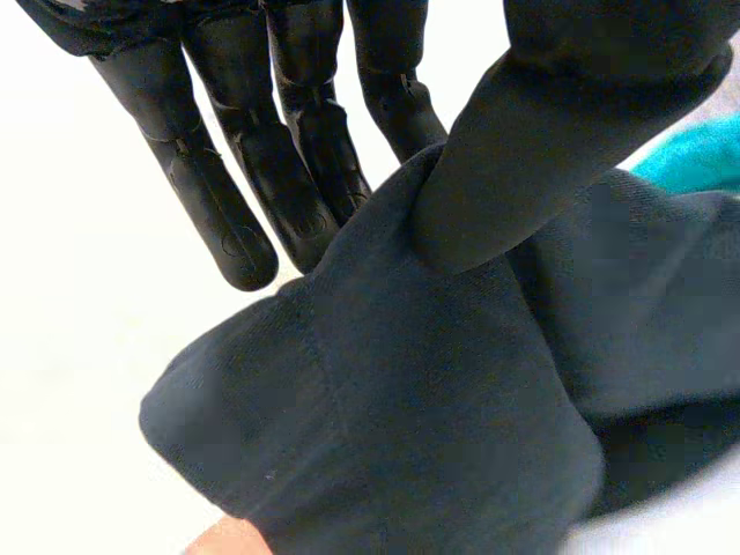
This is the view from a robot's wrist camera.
From the camera, how far is the point at (95, 505) in inches? Return JSON. -> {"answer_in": 23.4}
Give me the range from the camera to the point at (59, 310). Answer in inches. Return JSON. -> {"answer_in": 22.4}
the depth at the point at (35, 348) in inches? Return JSON. -> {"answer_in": 22.1}
I want to know how far the point at (59, 310) is from the point at (95, 505). Answer in inches. Return JSON. -> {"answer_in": 10.4}
How far away does the point at (24, 316) sit from the point where this was shot in inches? Return JSON. -> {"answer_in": 21.9}
Depth of the point at (97, 87) from the viewer in inches? Return JSON. -> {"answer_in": 22.8}
Find the distance between the point at (80, 128) and the camera. Answer in inches. Return JSON. -> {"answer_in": 22.5}
Tell me how far into the scene the point at (31, 457) sits, measured from the camera. Answer in inches. Return JSON. -> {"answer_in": 22.2}
